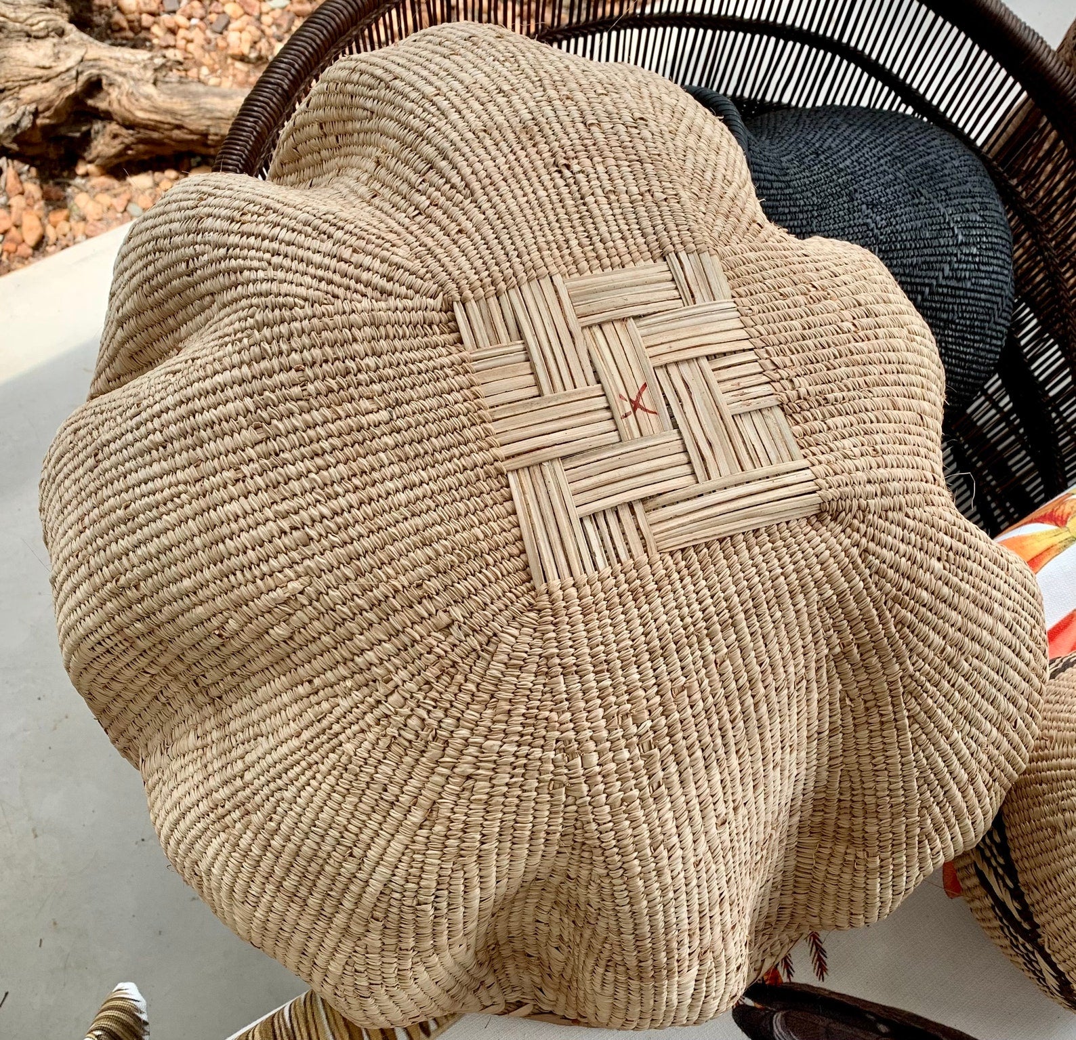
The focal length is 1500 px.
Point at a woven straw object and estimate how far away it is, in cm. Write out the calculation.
Position in the image: (532, 551)
Opposite edges: (223, 182), (833, 927)
Size in the image = sqrt((833 - 223)^2 + (927 - 182)^2) = 963 px
Actual size ≈ 46.0 cm
Depth = focal length * actual size / size in the image = 1500 * 46.0 / 963 = 71.7 cm
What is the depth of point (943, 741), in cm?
74.9
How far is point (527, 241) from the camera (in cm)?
72.7
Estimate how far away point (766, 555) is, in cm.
70.2
